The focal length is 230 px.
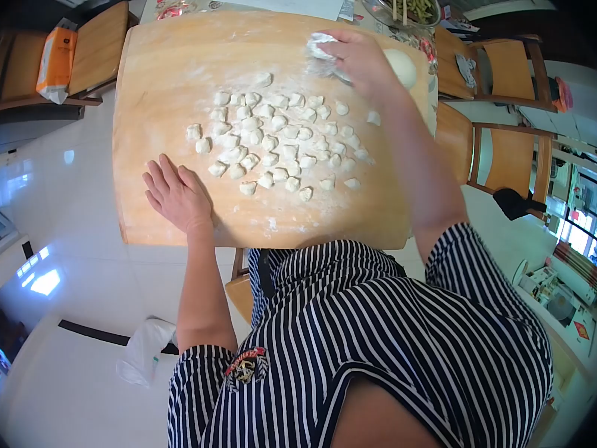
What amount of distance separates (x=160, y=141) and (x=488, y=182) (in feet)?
4.320

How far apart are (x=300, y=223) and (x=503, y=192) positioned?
1.037 meters

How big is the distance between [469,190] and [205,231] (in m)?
1.157

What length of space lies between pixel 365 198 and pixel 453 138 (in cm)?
77.1

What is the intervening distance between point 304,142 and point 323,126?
0.166 ft

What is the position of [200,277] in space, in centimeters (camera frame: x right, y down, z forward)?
(-15.4, 8.3, 33.0)

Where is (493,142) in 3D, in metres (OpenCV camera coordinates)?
(0.964, -0.407, 0.761)

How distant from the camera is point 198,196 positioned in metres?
0.392

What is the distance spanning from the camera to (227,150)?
401 mm

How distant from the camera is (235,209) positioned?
0.449 metres

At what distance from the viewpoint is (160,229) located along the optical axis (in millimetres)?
439

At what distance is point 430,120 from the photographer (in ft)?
1.605

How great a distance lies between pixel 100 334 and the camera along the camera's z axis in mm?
985

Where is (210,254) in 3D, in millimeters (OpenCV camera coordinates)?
(-152, 52, 373)

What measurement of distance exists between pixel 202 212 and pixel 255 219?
0.113m

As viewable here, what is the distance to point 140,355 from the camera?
3.014ft

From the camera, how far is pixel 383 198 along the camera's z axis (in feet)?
1.605

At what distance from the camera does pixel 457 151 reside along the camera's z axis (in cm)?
86.3
